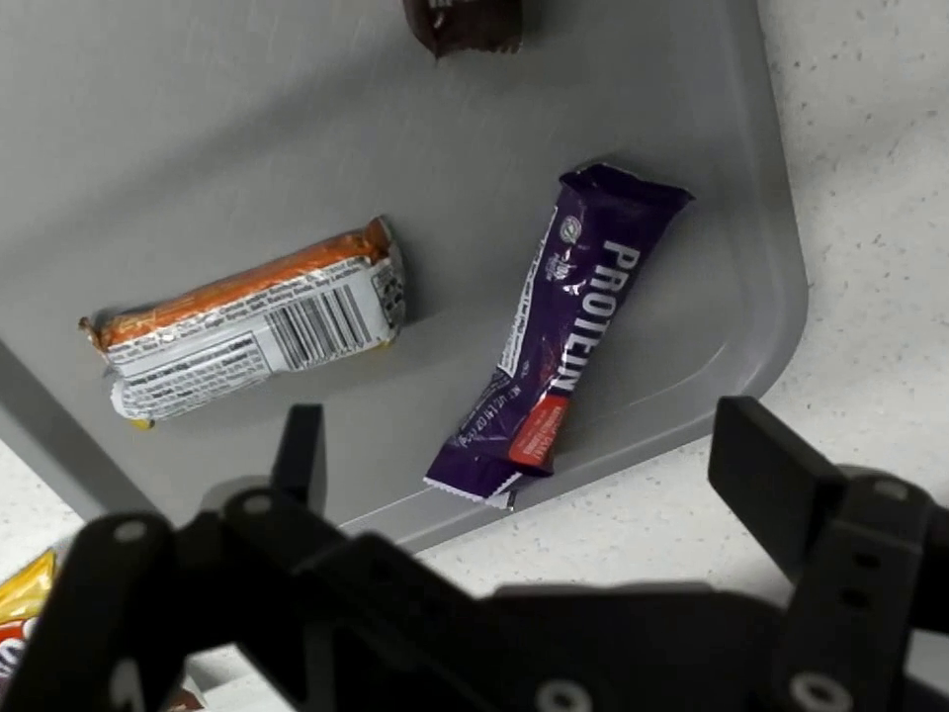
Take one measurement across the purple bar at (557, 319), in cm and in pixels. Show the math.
True span ≈ 14.3 cm
Edge pixels: (466, 497), (633, 174)
Apparent span = √((633 − 466)² + (497 − 174)²) = 364 px
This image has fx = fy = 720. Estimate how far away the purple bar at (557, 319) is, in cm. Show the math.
Depth = focal length × true span / apparent span = 720 × 14.3 / 364 = 28.3 cm
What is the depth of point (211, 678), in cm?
40.1
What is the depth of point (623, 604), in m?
0.091
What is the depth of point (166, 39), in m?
0.227
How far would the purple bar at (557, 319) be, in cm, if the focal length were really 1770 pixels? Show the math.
Depth = focal length × true span / apparent span = 1770 × 14.3 / 364 = 69.5 cm
